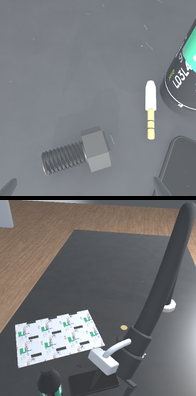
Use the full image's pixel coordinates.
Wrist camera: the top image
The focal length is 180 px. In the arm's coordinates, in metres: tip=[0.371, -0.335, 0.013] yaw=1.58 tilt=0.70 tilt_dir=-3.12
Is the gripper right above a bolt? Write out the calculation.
Bolt: at (77, 153)
Where the gripper would land if it went straight down: (90, 182)
Offset right in the picture ≈ -0.009 m
Offset up in the picture ≈ 0.020 m
Picture right, in the arm's axes = (cos(yaw), sin(yaw)) = (cos(1.58), sin(1.58)) = (-0.009, 1.000)
Picture up, in the arm's axes = (-sin(yaw), cos(yaw)) = (-1.000, -0.009)
Move = offset right · picture right + offset up · picture up = -0.009 · (-0.009, 1.000) + 0.020 · (-1.000, -0.009) = (-0.020, -0.009) m
New position = tip + move = (0.371, -0.335) + (-0.020, -0.009) = (0.351, -0.344) m
Distance to move = √((-0.020)² + (-0.009)²) = 0.022 m
Lined up (within 0.02 m)? 0.022 ≥ 0.02, so no
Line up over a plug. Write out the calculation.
Plug: at (150, 107)
Where the gripper would land if it went straight down: (90, 182)
Offset right in the picture ≈ 0.060 m
Offset up in the picture ≈ 0.065 m
Picture right, in the arm's axes = (cos(yaw), sin(yaw)) = (cos(1.58), sin(1.58)) = (-0.009, 1.000)
Picture up, in the arm's axes = (-sin(yaw), cos(yaw)) = (-1.000, -0.009)
Move = offset right · picture right + offset up · picture up = 0.060 · (-0.009, 1.000) + 0.065 · (-1.000, -0.009) = (-0.066, 0.059) m
New position = tip + move = (0.371, -0.335) + (-0.066, 0.059) = (0.305, -0.276) m
Distance to move = √((-0.066)² + 0.059²) = 0.089 m
Lined up before moving (within 0.02 m)? 0.089 ≥ 0.02, so no
